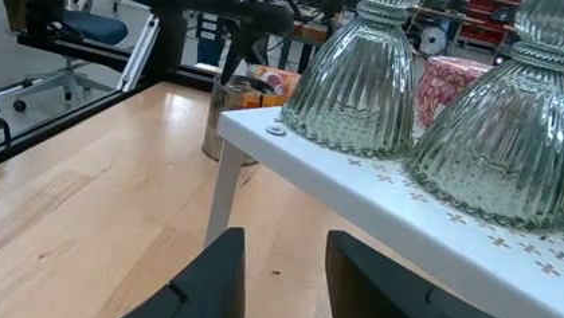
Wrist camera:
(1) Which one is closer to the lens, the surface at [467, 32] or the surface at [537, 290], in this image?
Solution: surface at [537, 290]
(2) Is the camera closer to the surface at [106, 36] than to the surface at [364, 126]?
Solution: no
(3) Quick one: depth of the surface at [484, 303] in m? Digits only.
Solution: 0.133
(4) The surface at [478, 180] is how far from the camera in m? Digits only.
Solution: 0.168
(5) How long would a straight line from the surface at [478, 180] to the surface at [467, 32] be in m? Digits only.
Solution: 5.405
